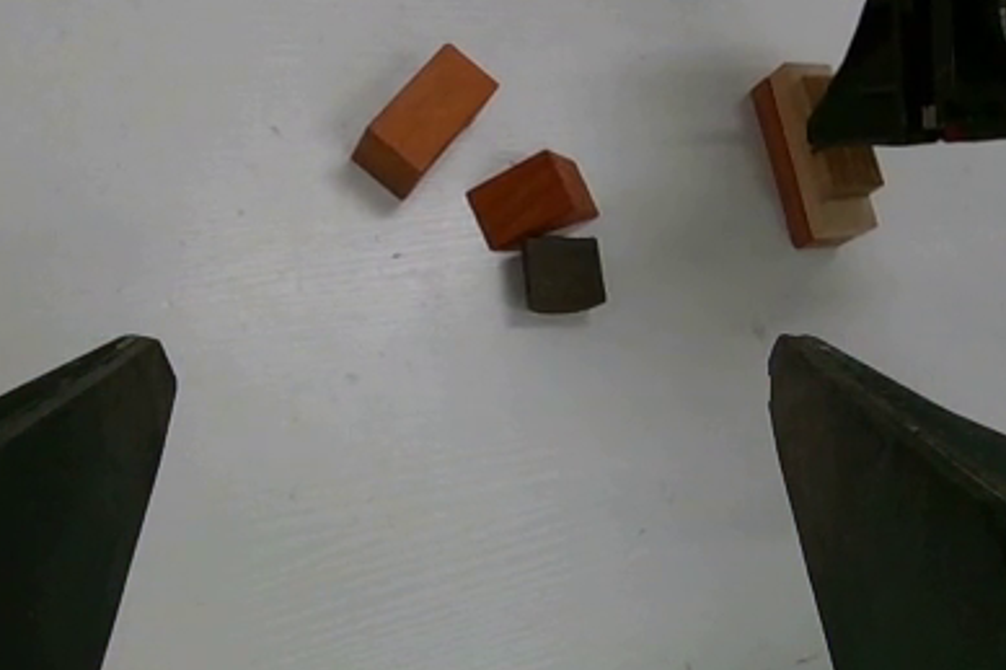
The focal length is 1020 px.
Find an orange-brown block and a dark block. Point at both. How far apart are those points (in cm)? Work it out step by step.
Orange-brown block: at (448, 94), depth ≈ 42.5 cm
Dark block: at (562, 267), depth ≈ 43.1 cm
Offset across the image ≈ 8.7 cm
Depth offset = 43.1 - 42.5 = 0.6 cm
Straight-line distance = √(offset across the image² + depth offset²) = √(8.7² + 0.6²) = 8.7 cm
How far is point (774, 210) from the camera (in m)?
0.506
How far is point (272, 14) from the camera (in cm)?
44.3
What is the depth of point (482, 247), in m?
0.441
